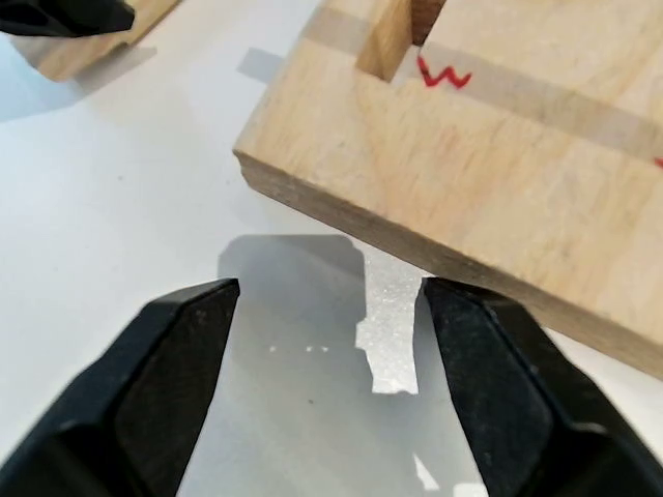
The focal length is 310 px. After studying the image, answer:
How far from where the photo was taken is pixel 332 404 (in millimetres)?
88

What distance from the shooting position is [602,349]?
0.270ft

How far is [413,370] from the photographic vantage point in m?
0.09

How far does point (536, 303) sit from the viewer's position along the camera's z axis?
0.246 feet

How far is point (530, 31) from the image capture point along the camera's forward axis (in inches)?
3.21

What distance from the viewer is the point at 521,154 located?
0.241 ft

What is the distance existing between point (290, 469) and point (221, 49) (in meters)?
0.14

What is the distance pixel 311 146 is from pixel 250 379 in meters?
0.07

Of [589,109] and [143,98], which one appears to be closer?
[589,109]

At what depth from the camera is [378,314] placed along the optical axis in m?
0.09

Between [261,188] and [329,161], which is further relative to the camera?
[261,188]

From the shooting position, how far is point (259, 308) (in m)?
0.10

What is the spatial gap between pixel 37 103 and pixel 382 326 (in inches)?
5.86

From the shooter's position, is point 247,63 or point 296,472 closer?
point 296,472

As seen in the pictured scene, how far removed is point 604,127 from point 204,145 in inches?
4.44

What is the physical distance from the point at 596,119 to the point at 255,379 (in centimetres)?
11.0

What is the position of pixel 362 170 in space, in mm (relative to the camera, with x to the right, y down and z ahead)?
(7, -23, 75)

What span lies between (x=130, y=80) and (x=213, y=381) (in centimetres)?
11.2

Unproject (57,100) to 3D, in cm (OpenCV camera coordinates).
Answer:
(-10.1, -6.1, 11.5)

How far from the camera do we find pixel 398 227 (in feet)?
0.24

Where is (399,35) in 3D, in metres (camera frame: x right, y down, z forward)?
(0.021, -0.071, 0.097)
